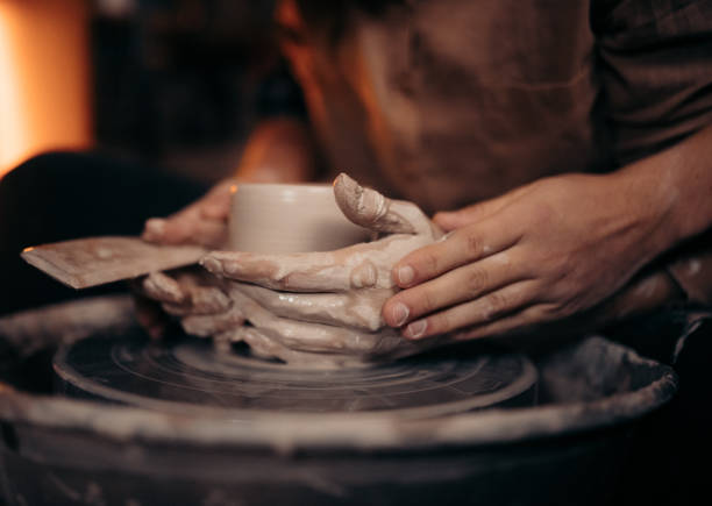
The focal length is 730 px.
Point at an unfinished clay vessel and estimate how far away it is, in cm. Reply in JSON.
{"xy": [289, 219], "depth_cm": 46.1}
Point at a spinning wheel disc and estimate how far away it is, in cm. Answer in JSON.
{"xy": [284, 384], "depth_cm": 43.1}
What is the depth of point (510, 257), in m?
0.45
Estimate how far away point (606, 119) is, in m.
0.59
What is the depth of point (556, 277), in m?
0.47
